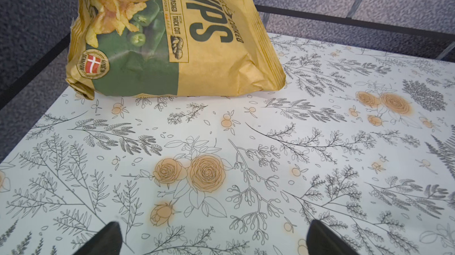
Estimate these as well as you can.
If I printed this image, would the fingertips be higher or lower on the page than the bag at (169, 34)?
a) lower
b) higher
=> a
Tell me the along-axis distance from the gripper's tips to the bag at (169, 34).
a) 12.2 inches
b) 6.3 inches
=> b
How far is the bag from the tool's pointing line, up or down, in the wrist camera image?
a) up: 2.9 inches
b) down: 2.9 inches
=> a
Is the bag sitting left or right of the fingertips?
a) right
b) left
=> b
